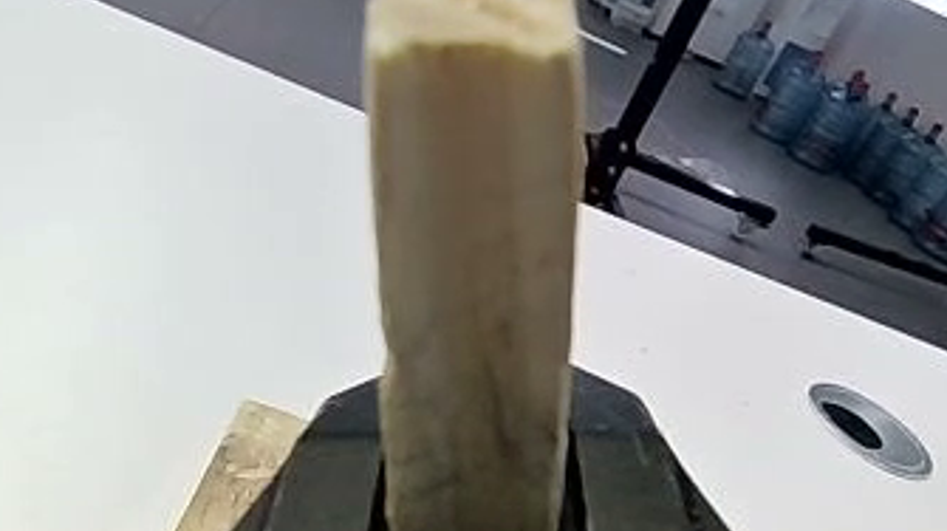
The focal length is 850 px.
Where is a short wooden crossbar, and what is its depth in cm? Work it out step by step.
Position in the image: (470, 230)
Endpoints: (380, 433), (566, 433)
Span in the image = 566 - 380 = 186 px
Physical span ≈ 1.3 cm
Distance = focal length · physical span / span in the image = 850 · 1.3 / 186 = 5.9 cm
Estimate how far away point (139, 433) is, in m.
0.206
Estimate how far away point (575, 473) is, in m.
0.068
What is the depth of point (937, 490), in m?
0.356
